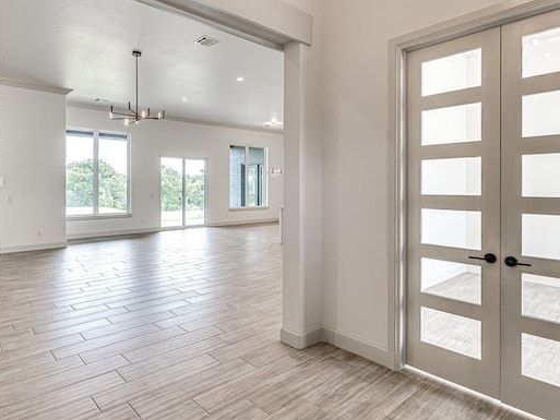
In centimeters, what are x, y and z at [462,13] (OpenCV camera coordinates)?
(125, -135, 242)

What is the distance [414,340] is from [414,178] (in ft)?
4.18

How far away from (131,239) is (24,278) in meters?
4.07

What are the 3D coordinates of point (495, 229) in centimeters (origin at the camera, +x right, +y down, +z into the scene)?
(141, 12, 243)

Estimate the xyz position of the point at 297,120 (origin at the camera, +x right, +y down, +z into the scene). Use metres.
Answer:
(0.15, -0.81, 3.10)

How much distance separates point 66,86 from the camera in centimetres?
726

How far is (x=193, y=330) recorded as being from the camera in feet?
11.7

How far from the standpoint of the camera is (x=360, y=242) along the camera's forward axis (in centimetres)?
305

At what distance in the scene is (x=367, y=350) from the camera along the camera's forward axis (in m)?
3.04

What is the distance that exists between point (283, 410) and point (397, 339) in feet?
3.53

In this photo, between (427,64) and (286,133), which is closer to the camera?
(427,64)

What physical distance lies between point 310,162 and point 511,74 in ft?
5.08

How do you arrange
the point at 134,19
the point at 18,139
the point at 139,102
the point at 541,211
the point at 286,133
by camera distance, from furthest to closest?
the point at 139,102 → the point at 18,139 → the point at 134,19 → the point at 286,133 → the point at 541,211

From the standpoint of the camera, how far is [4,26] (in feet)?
14.2

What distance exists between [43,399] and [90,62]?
545 cm

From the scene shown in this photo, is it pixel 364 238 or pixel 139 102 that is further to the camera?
pixel 139 102

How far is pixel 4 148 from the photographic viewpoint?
6862 mm

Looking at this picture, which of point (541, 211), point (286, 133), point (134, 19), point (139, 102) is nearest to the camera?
point (541, 211)

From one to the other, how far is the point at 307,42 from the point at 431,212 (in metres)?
1.81

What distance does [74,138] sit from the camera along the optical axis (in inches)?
354

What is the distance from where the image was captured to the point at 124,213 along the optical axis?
10059 millimetres

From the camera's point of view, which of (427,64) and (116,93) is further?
(116,93)

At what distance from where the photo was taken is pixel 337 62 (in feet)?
10.2
